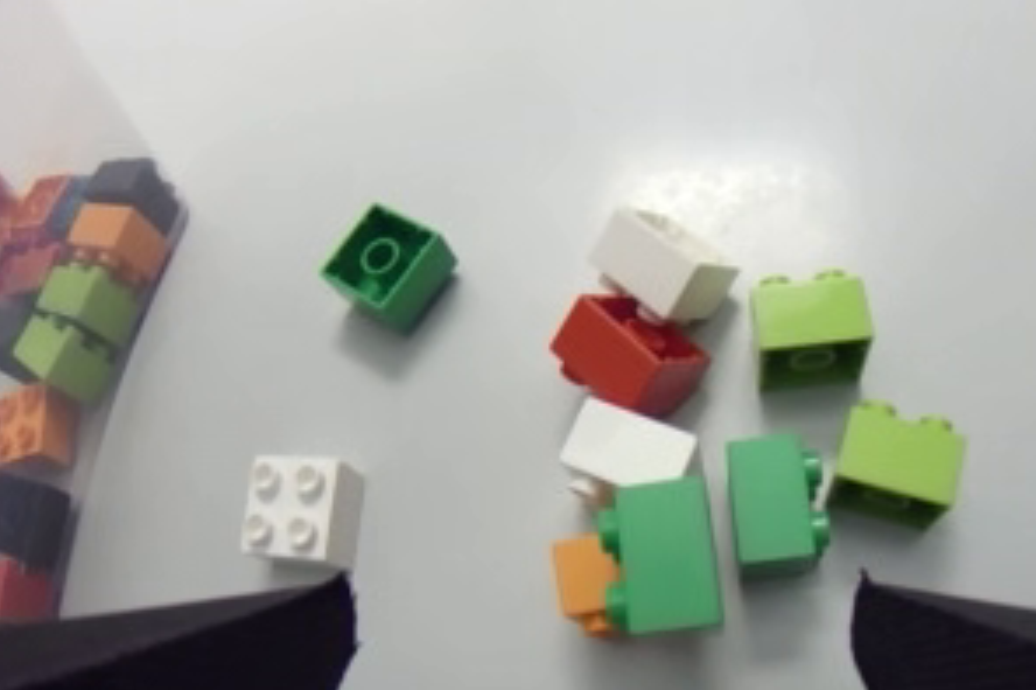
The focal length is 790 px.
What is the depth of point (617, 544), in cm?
16.7
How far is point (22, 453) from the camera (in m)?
0.229
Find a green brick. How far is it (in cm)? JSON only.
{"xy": [390, 267], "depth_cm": 24.9}
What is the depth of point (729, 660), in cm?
20.8
